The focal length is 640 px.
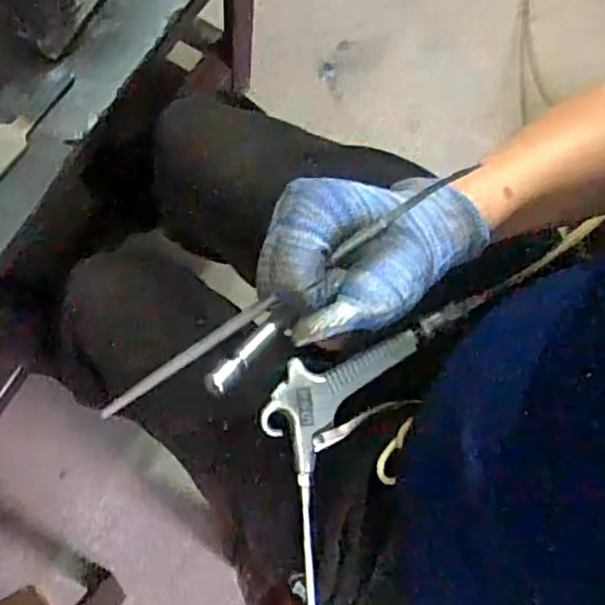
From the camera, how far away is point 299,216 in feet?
0.93

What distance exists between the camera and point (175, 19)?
436mm

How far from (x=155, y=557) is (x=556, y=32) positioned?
1.09 meters

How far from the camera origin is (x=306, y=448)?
0.46 metres

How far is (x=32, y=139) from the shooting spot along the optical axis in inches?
15.55

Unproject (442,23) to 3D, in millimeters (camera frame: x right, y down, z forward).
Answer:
(232, -489, 1162)

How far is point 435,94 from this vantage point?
3.746 ft

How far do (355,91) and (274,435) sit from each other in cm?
81.1

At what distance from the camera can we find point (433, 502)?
0.45 m

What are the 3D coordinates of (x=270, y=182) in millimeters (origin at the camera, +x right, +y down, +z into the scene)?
(-31, -100, 530)

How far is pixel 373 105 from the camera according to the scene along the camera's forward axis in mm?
1123

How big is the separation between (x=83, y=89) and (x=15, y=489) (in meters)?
0.64

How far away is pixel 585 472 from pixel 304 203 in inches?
10.52

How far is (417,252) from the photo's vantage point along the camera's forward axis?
284 mm

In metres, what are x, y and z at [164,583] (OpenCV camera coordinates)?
(-0.204, 0.400, 0.899)

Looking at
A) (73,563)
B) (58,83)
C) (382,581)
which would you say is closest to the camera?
(58,83)

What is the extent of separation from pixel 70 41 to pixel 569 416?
410 millimetres

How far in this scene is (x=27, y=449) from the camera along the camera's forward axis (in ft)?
2.82

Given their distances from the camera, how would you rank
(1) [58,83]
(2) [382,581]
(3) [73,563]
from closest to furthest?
(1) [58,83] < (2) [382,581] < (3) [73,563]

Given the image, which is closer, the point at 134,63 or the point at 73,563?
the point at 134,63

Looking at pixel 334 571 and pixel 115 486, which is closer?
pixel 334 571

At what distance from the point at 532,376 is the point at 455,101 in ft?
2.65
